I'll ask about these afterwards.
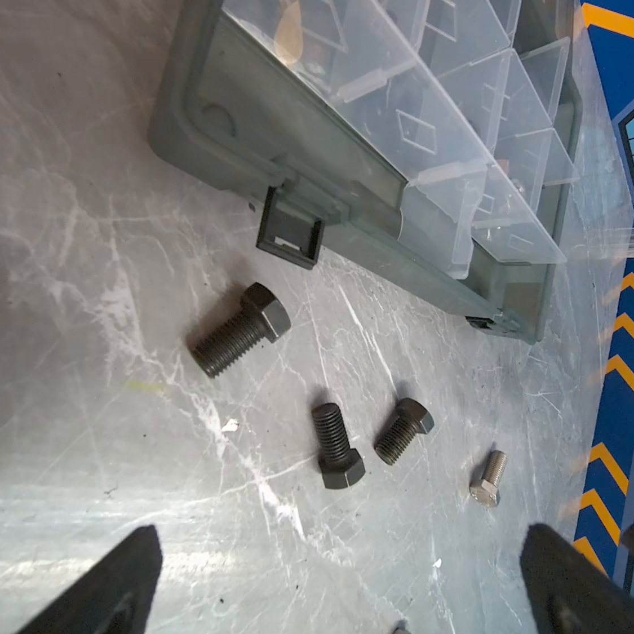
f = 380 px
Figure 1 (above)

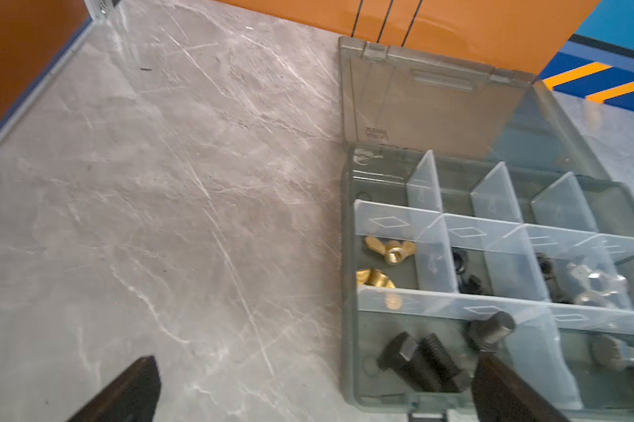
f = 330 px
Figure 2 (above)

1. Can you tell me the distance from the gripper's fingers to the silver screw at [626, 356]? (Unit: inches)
13.2 inches
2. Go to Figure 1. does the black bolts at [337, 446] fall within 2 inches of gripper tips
No
